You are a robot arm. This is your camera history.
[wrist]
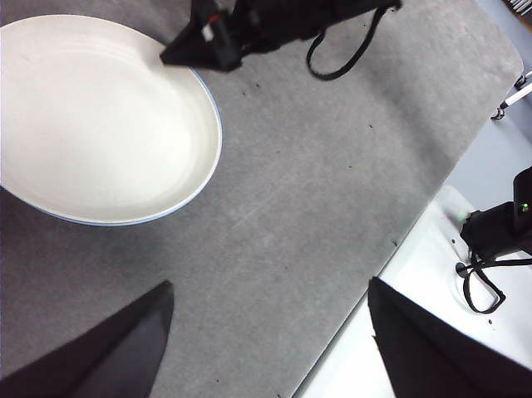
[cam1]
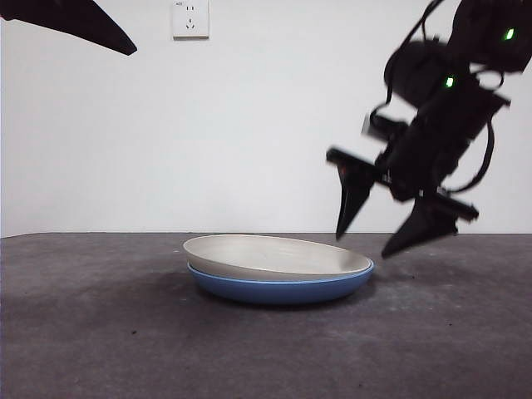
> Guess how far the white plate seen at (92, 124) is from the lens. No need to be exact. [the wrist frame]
34 cm
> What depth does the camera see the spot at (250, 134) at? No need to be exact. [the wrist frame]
42 cm
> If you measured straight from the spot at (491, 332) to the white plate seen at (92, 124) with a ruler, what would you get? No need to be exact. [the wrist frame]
51 cm
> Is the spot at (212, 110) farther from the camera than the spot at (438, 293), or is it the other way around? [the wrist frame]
The spot at (438, 293)
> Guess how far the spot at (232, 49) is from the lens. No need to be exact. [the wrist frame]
34 cm
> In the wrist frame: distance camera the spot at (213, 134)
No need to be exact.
37 cm
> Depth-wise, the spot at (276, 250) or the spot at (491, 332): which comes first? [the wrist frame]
The spot at (276, 250)
